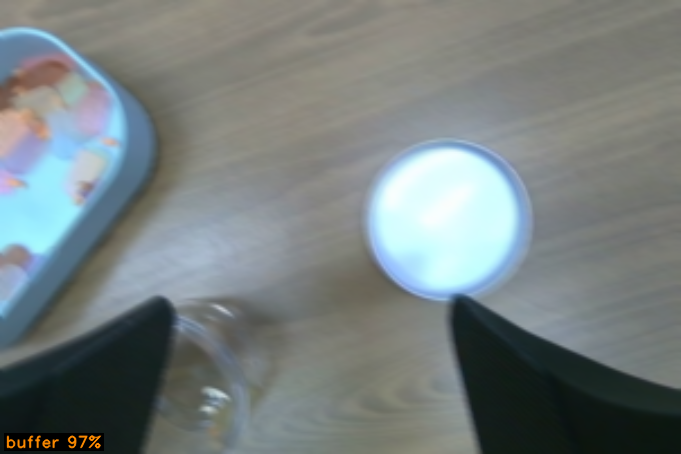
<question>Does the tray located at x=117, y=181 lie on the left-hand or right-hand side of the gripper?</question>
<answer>left</answer>
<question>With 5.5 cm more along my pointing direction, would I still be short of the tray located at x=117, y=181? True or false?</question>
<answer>True.</answer>
